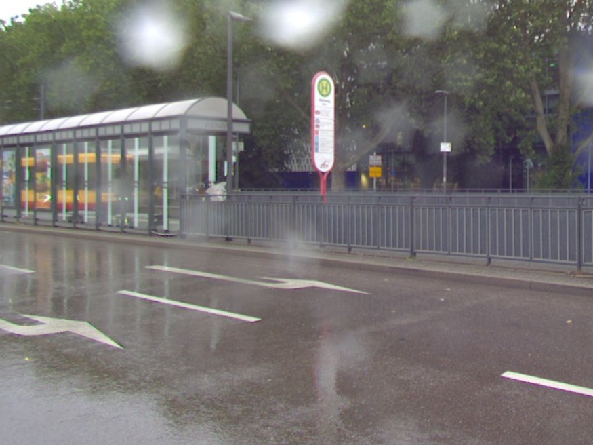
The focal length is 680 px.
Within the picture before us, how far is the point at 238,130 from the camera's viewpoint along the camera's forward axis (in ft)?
53.7

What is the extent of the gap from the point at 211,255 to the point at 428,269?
5.27m

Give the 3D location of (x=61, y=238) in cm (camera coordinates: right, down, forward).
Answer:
(-580, 35, 1856)

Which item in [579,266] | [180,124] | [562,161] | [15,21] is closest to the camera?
[579,266]

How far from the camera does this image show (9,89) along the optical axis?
67000 millimetres

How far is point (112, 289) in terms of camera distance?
1981 centimetres

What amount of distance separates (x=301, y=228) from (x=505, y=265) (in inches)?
170

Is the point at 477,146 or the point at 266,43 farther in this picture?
the point at 477,146

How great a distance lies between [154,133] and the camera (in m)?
16.4

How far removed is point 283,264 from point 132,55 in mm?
48913

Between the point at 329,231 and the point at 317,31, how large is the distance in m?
29.7

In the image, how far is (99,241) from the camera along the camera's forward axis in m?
17.1

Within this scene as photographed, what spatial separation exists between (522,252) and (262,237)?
5801 mm

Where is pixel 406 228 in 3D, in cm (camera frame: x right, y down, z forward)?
(171, 11, 1041)

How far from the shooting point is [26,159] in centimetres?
2248

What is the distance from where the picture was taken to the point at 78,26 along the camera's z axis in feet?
200

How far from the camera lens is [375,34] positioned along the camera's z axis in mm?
37146

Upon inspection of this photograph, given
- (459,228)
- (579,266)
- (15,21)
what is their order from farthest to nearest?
(15,21) → (459,228) → (579,266)

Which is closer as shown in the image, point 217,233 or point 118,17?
point 217,233

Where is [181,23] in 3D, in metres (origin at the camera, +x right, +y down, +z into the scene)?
(-6.44, -11.15, 40.01)

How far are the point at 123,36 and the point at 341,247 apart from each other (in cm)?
5127

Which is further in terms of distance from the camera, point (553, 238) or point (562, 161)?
point (562, 161)

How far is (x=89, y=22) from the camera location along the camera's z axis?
5703cm
